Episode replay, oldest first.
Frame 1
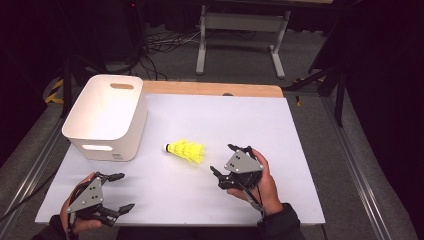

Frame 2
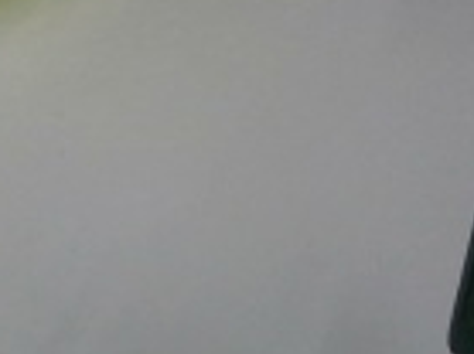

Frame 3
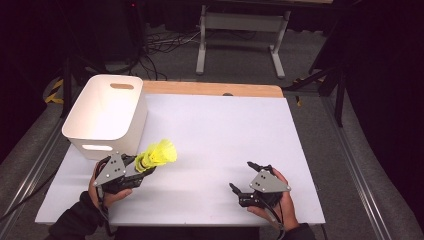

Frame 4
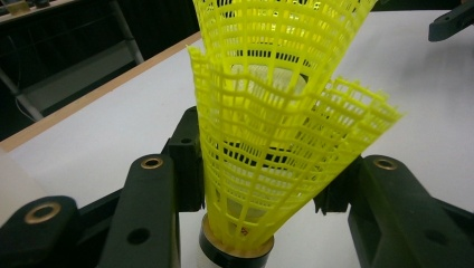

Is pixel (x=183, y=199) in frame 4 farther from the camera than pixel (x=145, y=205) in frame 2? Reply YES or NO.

NO

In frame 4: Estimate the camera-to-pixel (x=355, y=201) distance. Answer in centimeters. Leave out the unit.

8.2

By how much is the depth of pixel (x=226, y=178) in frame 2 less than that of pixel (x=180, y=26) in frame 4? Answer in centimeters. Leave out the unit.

183.5

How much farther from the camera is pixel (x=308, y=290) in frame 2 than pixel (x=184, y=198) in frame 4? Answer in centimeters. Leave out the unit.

7.6

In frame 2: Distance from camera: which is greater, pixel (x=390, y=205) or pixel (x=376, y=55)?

pixel (x=376, y=55)

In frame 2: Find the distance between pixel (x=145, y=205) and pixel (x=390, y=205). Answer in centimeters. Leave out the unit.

5.7

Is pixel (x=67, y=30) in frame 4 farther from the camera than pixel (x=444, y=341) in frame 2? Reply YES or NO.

YES

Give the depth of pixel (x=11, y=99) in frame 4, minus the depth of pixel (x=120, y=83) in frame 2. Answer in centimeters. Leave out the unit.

107.1

